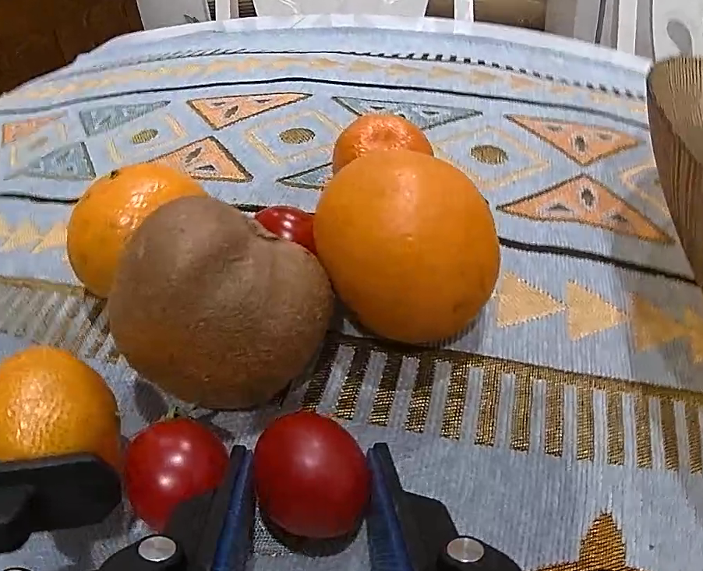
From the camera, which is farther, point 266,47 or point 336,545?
point 266,47

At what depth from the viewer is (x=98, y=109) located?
12.35 inches

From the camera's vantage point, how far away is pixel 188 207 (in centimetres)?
11.9

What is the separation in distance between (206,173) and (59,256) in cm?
8.4

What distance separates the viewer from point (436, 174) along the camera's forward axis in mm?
131

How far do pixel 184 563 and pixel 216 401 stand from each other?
0.058 metres

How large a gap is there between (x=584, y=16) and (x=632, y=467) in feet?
3.635

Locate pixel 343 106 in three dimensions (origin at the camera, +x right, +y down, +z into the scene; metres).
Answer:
(-0.003, -0.106, 0.270)

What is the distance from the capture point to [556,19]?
1115 mm

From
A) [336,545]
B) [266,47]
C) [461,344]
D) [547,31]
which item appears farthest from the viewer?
[547,31]

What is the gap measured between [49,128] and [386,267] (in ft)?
1.053

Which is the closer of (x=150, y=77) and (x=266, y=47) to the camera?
(x=150, y=77)

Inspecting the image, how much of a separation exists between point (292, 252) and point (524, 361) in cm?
8.2

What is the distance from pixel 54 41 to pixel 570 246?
64.05 inches

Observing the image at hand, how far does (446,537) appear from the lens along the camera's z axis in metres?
0.082

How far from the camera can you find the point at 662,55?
0.481 meters

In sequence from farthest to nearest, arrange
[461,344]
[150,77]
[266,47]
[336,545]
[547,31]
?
1. [547,31]
2. [266,47]
3. [150,77]
4. [461,344]
5. [336,545]

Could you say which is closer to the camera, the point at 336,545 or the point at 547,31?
the point at 336,545

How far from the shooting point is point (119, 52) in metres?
0.451

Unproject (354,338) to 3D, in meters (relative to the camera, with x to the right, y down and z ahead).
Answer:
(0.001, 0.017, 0.157)

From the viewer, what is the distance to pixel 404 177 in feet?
0.425

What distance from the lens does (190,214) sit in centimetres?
11.7

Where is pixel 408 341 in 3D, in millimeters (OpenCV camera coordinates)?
(17, 16, 141)
